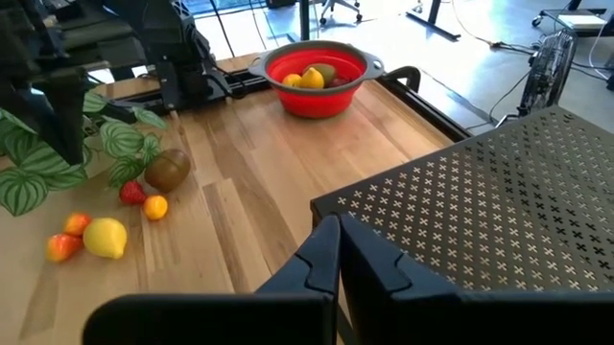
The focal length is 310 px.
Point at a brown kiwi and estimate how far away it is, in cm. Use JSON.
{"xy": [168, 170], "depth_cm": 44.9}
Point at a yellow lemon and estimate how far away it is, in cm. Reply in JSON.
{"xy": [106, 238], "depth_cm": 36.7}
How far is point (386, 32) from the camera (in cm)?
325.7
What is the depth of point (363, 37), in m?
3.150
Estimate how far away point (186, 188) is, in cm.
46.9
